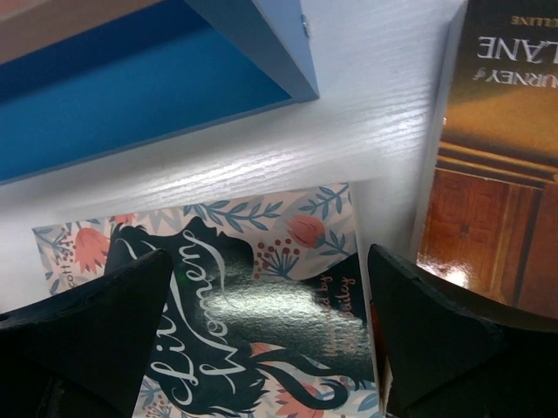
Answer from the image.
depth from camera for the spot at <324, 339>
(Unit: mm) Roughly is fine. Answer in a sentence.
The spot at <324, 339> sits about 171mm away.
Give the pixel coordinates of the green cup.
This image doesn't seem to have a green cup in it.
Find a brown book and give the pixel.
<497, 174>
